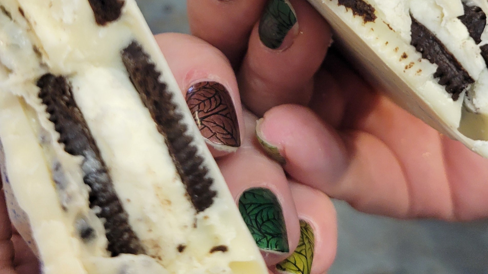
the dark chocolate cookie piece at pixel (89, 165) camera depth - 175mm
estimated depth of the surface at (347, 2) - 196mm
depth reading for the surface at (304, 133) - 236mm
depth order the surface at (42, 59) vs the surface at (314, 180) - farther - the surface at (314, 180)
